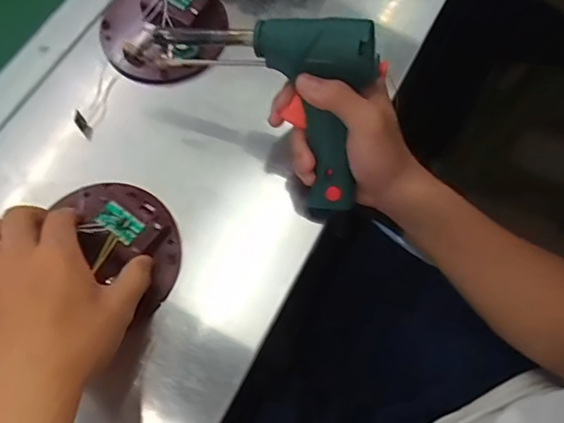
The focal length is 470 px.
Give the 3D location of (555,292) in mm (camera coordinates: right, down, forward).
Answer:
(236, 70, 406)

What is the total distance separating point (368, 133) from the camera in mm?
327

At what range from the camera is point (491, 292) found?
0.41 meters

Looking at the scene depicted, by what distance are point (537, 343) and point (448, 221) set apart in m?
0.15

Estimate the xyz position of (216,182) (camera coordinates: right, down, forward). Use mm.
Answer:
(-71, -32, 509)

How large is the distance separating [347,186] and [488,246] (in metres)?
0.14

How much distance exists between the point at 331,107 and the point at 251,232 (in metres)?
0.23

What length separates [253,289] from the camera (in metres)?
0.53

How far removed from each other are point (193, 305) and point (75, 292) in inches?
9.07

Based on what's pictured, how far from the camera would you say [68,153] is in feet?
1.42

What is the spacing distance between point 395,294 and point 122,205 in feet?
0.95

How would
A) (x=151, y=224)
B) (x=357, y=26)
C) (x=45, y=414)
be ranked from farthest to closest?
(x=151, y=224)
(x=357, y=26)
(x=45, y=414)

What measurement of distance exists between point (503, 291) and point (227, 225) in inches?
11.14

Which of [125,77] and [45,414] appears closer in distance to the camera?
[45,414]

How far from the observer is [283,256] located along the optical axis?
20.84 inches

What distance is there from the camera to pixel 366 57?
321 millimetres

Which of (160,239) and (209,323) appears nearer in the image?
(160,239)

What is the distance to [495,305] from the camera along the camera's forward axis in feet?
1.37

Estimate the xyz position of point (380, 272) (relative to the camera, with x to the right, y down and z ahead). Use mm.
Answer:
(103, 64, 489)

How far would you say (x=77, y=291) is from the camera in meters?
0.29

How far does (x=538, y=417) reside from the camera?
0.34m

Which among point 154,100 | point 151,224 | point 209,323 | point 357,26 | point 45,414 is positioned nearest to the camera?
point 45,414

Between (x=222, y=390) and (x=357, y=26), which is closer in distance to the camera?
(x=357, y=26)
